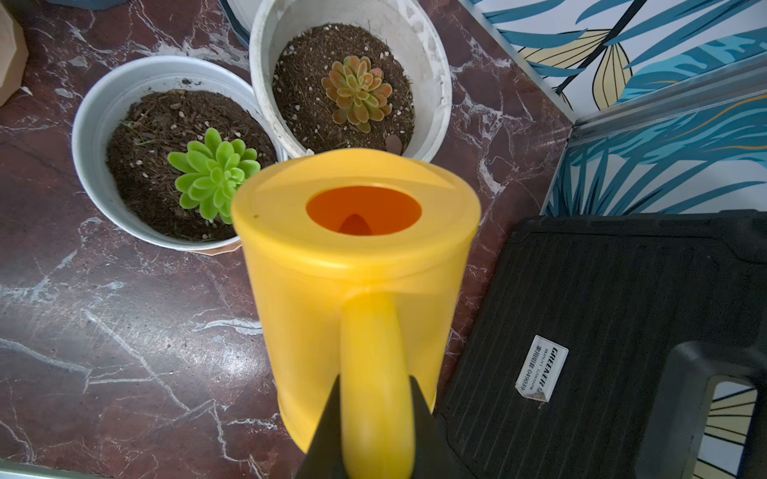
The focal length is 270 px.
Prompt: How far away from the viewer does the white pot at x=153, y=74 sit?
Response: 19.5 cm.

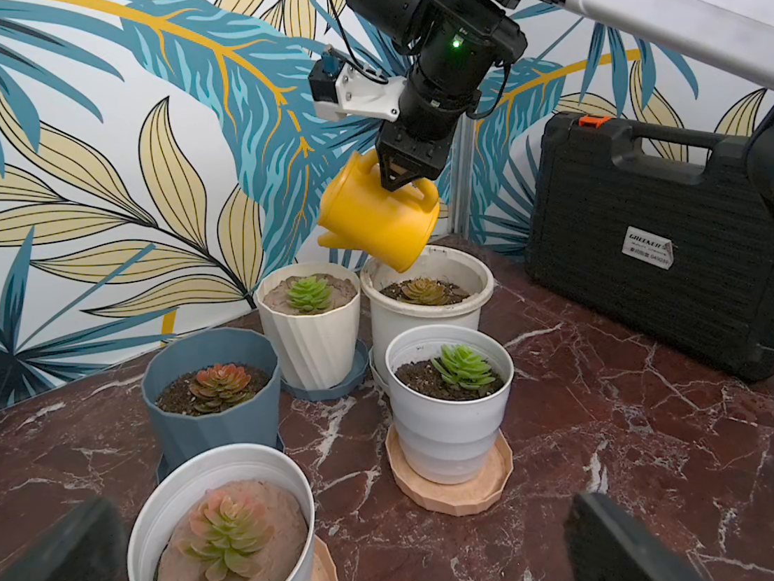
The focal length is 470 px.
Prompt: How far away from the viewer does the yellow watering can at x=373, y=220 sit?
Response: 53.0 cm.

